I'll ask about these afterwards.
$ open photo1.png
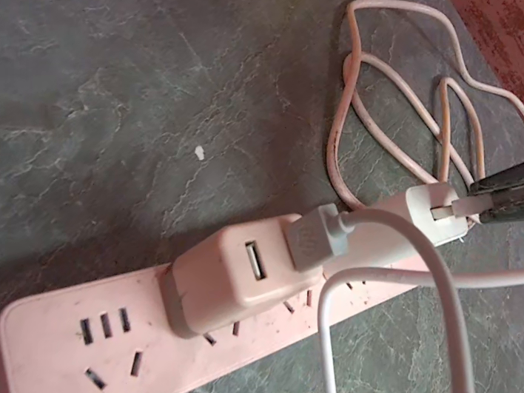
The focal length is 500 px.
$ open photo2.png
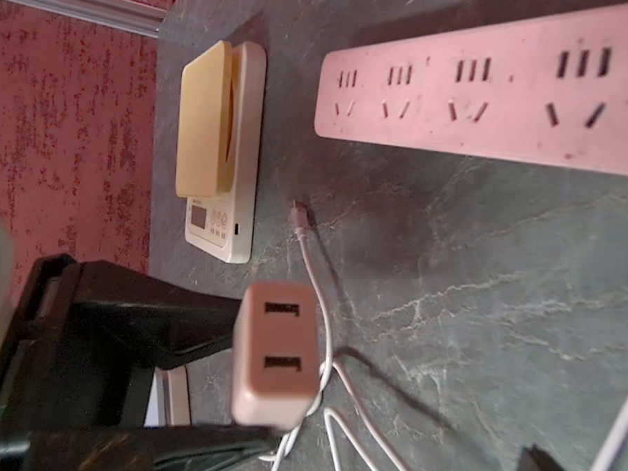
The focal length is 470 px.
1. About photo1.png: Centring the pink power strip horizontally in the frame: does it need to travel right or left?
Right
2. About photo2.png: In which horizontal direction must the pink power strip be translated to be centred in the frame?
Left
